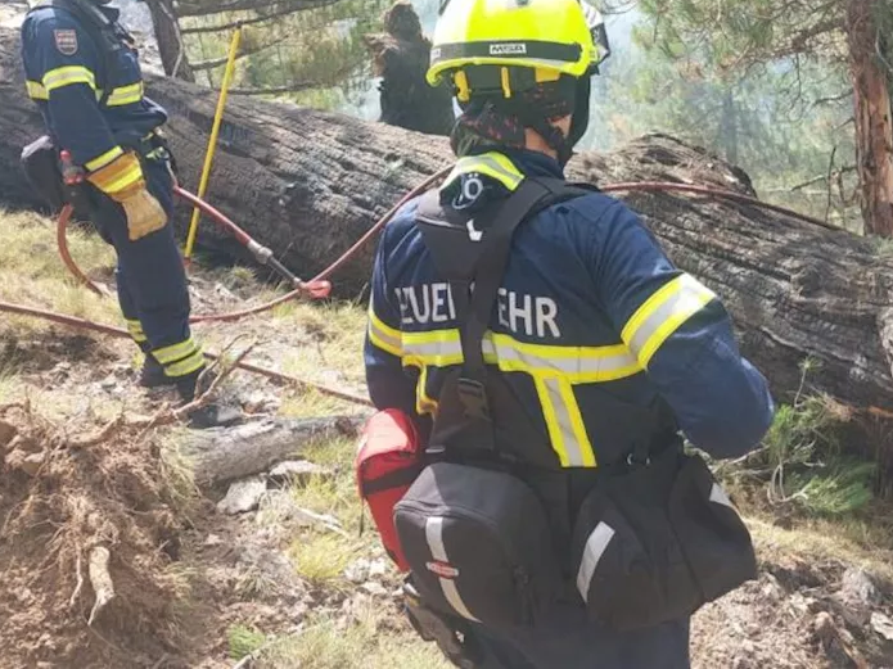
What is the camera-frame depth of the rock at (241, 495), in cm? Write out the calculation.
Edges: (217, 502), (266, 492)
Physical size across the line of sight ~ 17.7 cm
Apparent size = sqrt((266 - 217)**2 + (502 - 492)**2) = 50 px
Focal length ~ 900 px
Depth = focal length * physical size / apparent size = 900 * 17.7 / 50 = 318.6 cm
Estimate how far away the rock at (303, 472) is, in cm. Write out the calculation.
Edges: (268, 477), (330, 467)
Physical size across the line of sight ~ 23.6 cm
Apparent size = sqrt((330 - 268)**2 + (477 - 467)**2) = 63 px
Depth = focal length * physical size / apparent size = 900 * 23.6 / 63 = 337.1 cm
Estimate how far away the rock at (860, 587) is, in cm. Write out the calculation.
Edges: (840, 578), (890, 592)
Physical size across the line of sight ~ 19.2 cm
Apparent size = sqrt((890 - 840)**2 + (592 - 578)**2) = 52 px
Depth = focal length * physical size / apparent size = 900 * 19.2 / 52 = 332.3 cm
